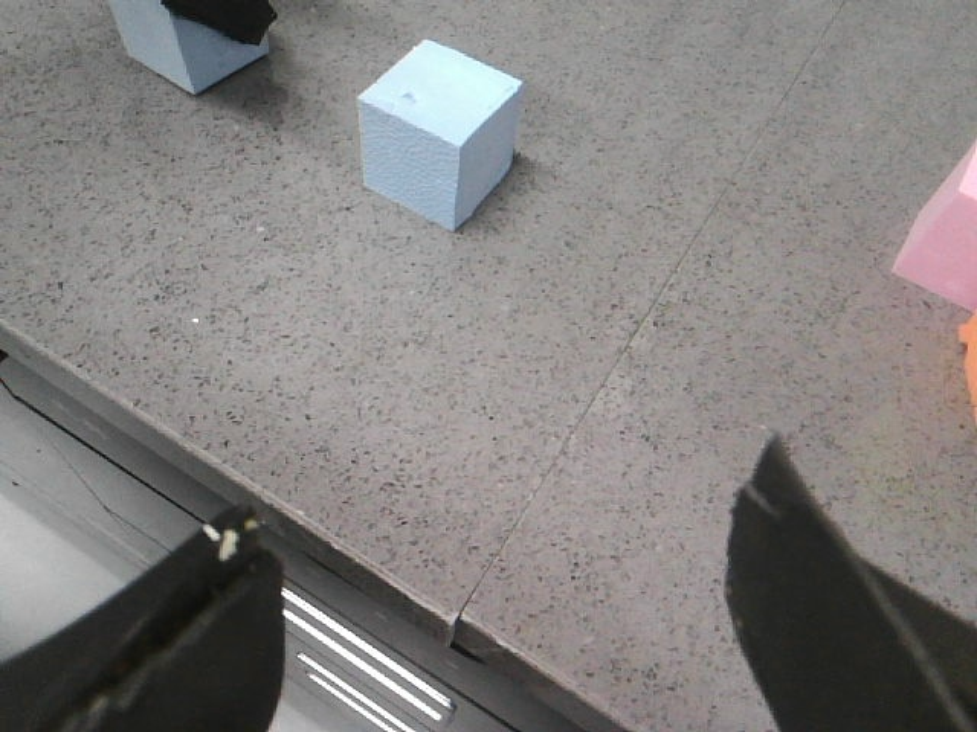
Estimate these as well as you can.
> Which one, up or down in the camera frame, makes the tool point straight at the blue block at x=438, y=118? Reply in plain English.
Camera frame says up.
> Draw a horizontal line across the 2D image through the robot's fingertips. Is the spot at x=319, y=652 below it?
Yes.
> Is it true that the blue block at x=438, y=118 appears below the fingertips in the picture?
No.
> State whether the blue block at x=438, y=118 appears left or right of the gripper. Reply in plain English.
For the blue block at x=438, y=118, it's left.
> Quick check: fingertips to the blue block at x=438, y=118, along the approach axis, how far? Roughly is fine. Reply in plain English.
0.28 m in the pointing direction.
